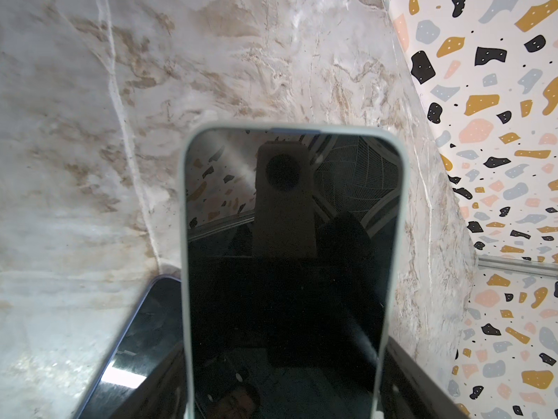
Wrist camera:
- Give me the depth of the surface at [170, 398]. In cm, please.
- The camera is separated from the surface at [170, 398] by 7.3 cm.
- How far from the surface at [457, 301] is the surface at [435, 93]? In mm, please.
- A string stretched from the surface at [435, 93] to the surface at [457, 301] would measure 512 mm.
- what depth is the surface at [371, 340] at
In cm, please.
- Relative to the camera, the surface at [371, 340] sits at a depth of 8.2 cm.
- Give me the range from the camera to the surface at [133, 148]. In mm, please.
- From the viewpoint of this photo, the surface at [133, 148] is 179 mm away.
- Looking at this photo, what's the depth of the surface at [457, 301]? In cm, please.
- The range from the camera to the surface at [457, 301] is 63.3 cm.
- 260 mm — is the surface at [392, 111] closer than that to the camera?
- no
